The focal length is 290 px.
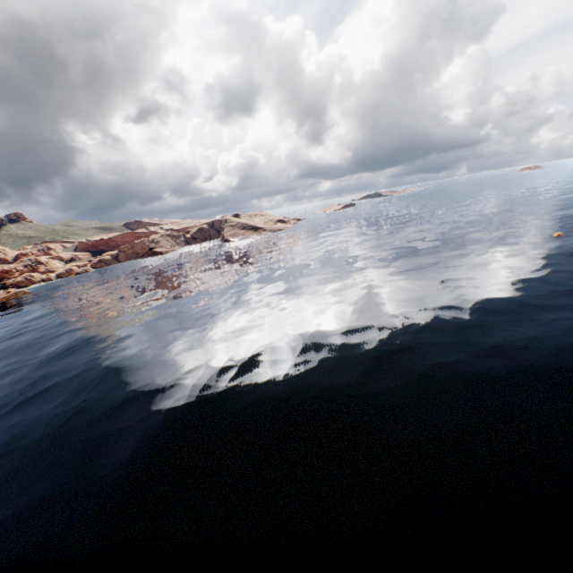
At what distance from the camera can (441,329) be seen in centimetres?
2422

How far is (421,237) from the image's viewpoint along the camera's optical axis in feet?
199

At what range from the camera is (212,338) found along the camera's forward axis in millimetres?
30797

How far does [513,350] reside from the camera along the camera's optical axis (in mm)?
19859

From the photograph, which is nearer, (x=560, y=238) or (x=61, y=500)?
(x=61, y=500)

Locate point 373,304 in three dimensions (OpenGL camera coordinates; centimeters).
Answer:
(965, -203, -3166)

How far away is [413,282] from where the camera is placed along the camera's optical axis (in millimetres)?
36031

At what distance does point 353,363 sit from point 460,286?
62.0ft

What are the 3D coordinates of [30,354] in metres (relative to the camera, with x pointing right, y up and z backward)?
(-32.26, -8.64, -36.16)

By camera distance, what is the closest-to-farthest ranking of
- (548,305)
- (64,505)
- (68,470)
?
(64,505) → (68,470) → (548,305)

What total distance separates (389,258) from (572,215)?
38.5 m

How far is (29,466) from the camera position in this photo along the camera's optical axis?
17750 millimetres

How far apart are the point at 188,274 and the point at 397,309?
52.8 metres

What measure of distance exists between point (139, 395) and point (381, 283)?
2998 centimetres

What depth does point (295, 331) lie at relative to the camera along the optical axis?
28.9 m

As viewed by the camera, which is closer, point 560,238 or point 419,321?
point 419,321

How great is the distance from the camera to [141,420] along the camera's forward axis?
19984 mm

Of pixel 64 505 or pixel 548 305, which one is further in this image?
pixel 548 305

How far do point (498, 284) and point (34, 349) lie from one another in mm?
57216

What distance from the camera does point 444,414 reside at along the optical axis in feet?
51.6

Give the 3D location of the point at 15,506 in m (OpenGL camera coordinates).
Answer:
(-14.30, -11.60, -15.12)

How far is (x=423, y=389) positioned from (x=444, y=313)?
37.7 feet

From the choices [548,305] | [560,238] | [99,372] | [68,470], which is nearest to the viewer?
[68,470]
